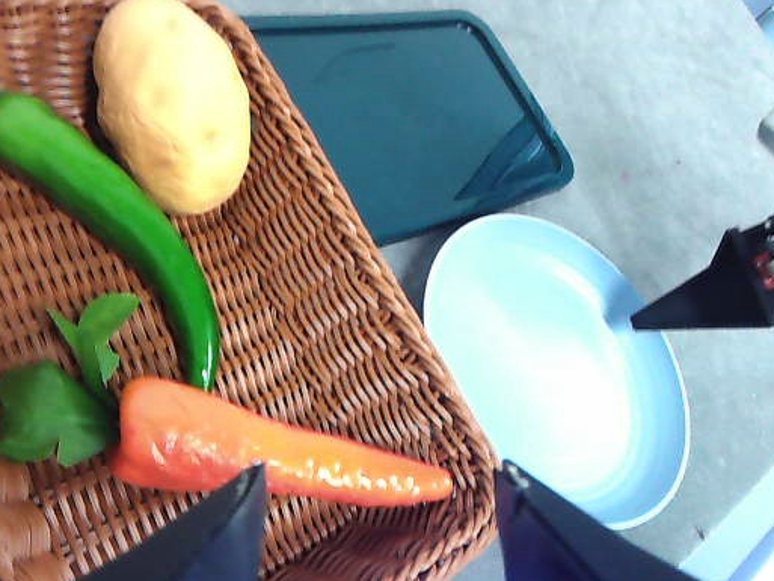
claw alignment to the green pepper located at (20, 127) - Left 14.8 centimeters, up 5.7 centimeters
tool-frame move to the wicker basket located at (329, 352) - Left 2.5 centimeters, down 4.5 centimeters, forward 18.9 centimeters
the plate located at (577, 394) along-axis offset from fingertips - 27.9 centimeters
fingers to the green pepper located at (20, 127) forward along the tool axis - 18.0 centimeters
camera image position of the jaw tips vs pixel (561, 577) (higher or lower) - Higher
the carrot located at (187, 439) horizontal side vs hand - Left
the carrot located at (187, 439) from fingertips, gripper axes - Left 7.2 centimeters, down 5.0 centimeters, forward 11.1 centimeters
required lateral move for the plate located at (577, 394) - Right
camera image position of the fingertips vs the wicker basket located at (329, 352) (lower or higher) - Lower
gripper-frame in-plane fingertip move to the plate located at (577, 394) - Right 12.2 centimeters, down 10.8 centimeters
